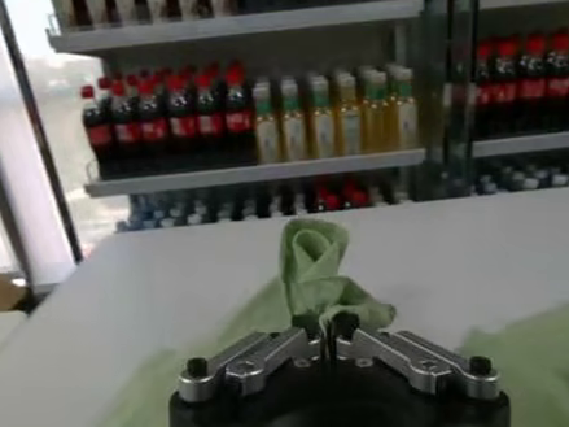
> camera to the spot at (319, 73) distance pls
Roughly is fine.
approx. 47 inches
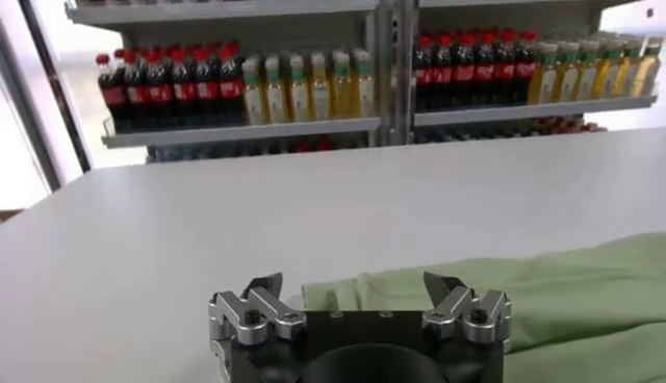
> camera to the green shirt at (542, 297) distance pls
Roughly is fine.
approx. 11 inches
